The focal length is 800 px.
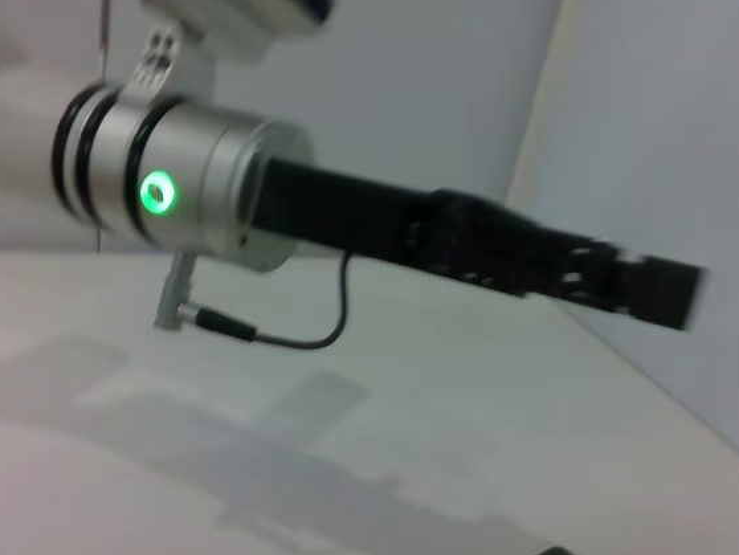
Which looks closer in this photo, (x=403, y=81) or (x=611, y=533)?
(x=611, y=533)

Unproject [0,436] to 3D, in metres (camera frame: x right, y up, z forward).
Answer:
(-0.176, -0.076, 0.389)

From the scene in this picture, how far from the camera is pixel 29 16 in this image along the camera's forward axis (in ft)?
1.766

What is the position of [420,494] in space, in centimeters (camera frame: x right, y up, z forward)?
(2.6, -11.2, 40.9)

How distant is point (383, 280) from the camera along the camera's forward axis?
2.076 ft

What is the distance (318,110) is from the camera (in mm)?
634

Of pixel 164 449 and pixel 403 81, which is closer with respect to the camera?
pixel 164 449

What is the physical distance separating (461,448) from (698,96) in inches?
11.52

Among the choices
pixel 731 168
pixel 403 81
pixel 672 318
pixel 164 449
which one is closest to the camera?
pixel 672 318

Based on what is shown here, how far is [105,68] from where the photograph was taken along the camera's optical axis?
1.864 feet

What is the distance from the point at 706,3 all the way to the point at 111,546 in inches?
19.16

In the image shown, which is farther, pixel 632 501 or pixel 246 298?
pixel 246 298

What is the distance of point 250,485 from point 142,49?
332mm

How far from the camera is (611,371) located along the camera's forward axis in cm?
57.6

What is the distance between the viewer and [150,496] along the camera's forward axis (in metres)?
0.371

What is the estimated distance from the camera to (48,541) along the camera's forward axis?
337mm

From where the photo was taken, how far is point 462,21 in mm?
636

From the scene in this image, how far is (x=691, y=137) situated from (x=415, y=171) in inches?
8.96

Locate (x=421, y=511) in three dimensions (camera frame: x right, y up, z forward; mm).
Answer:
(26, -117, 398)

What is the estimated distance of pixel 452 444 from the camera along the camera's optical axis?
0.455 meters

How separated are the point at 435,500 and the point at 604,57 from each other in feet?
1.268

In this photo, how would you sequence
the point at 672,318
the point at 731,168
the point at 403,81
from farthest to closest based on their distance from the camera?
the point at 403,81, the point at 731,168, the point at 672,318

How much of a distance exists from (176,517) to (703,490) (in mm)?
301
